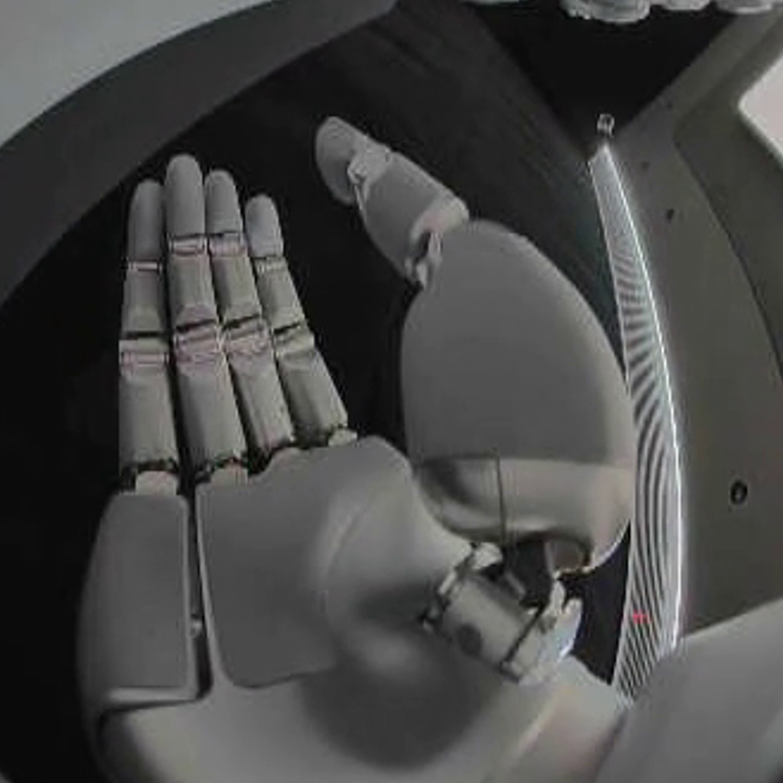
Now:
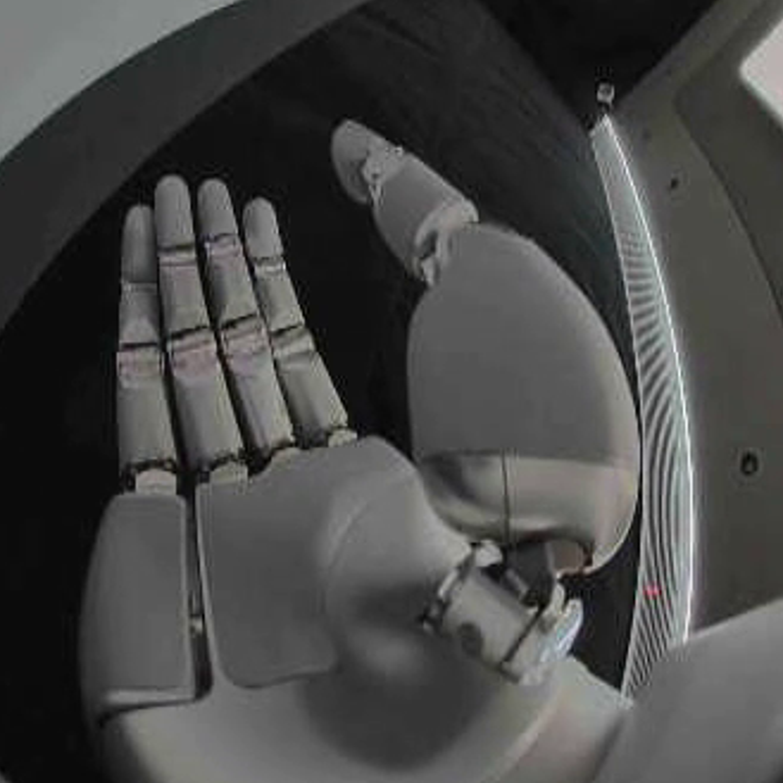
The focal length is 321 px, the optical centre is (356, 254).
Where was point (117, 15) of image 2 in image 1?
[149, 1]
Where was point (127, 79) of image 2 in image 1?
[151, 66]
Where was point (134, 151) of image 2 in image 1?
[150, 139]
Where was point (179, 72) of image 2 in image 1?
[199, 66]
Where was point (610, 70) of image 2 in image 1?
[610, 103]
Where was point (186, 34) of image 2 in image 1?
[210, 30]
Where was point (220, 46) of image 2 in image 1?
[239, 46]
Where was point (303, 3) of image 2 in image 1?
[319, 13]
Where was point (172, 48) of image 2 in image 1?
[195, 42]
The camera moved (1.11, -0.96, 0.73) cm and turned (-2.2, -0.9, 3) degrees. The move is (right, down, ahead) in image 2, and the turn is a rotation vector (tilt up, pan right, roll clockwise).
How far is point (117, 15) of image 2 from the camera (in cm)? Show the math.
Match in image 1: (149, 1)
Lens distortion: too large to triangulate
Depth ≈ 14.3 cm
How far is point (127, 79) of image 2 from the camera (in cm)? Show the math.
Match in image 1: (151, 66)
Lens distortion: too large to triangulate
Depth ≈ 18.9 cm
